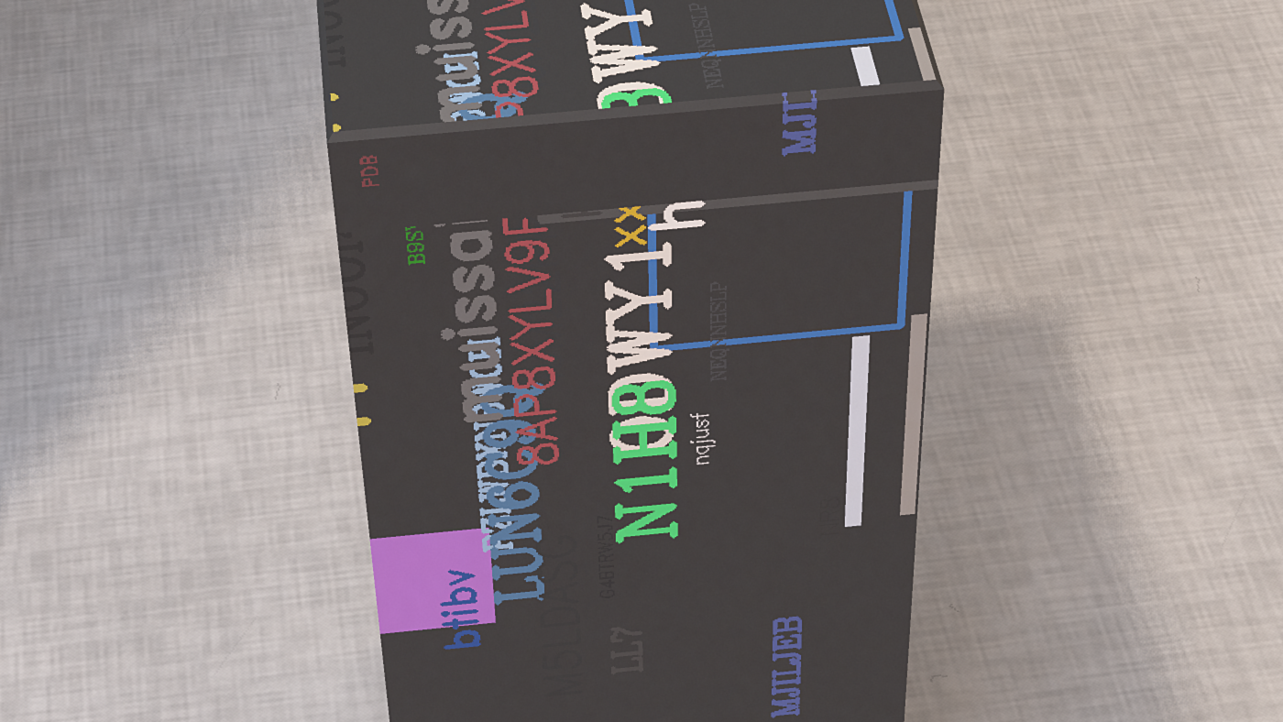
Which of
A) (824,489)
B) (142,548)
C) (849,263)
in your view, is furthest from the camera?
(142,548)

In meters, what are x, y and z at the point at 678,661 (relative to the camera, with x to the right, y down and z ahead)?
(0.005, 0.038, 0.393)

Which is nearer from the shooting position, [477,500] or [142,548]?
[477,500]

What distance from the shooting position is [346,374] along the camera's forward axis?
22.42 inches

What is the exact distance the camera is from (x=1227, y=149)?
0.612 m

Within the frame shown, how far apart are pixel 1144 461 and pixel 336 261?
6.11 inches

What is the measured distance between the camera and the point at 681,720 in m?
0.401

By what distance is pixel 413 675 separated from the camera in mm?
389

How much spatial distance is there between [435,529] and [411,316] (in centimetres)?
3.4

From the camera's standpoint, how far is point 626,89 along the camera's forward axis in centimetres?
33.5

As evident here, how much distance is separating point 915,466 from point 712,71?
0.063 meters

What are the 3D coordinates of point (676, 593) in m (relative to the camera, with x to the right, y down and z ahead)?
(0.004, 0.028, 0.384)

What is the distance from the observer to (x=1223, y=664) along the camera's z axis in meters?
0.516

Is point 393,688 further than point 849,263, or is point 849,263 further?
point 393,688

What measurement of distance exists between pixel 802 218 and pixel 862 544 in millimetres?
54

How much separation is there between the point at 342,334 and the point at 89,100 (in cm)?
8.9

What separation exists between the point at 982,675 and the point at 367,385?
0.188m

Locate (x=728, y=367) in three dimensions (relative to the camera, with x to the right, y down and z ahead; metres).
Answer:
(0.010, 0.001, 0.360)

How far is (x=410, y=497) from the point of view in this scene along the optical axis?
0.368m

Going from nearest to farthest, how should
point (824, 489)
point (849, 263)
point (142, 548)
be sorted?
point (849, 263), point (824, 489), point (142, 548)

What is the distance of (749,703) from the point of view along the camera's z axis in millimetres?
400

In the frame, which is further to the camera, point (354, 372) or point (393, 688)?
point (393, 688)

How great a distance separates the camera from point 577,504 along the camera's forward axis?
37.2 cm
